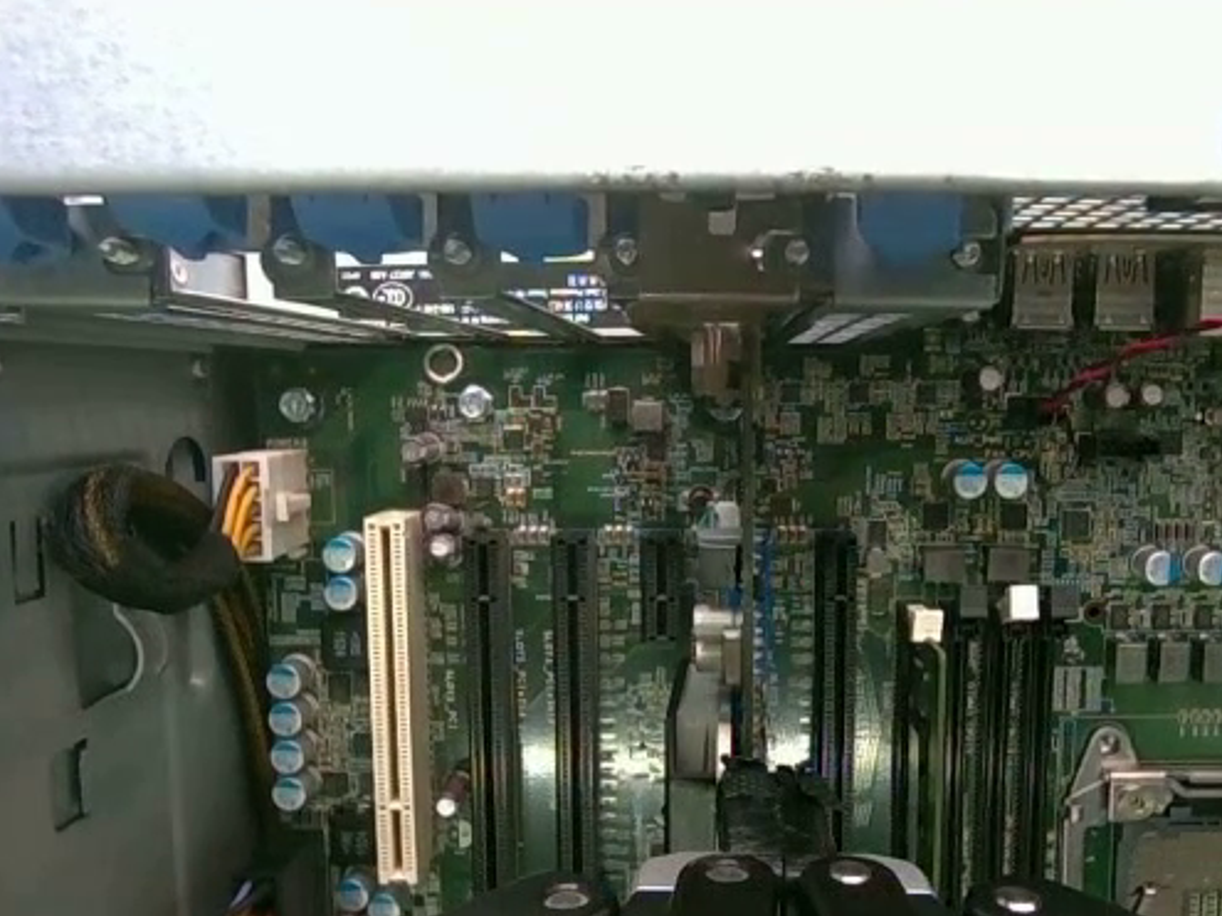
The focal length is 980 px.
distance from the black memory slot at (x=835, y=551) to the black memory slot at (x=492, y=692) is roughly 88 millimeters
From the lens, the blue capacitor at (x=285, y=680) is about 225 millimeters away.
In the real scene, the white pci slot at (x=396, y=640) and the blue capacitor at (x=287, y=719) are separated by 35 millimeters, point to point.
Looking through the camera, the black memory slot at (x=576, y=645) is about 231 millimeters away.
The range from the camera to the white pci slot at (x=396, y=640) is 219 millimeters.
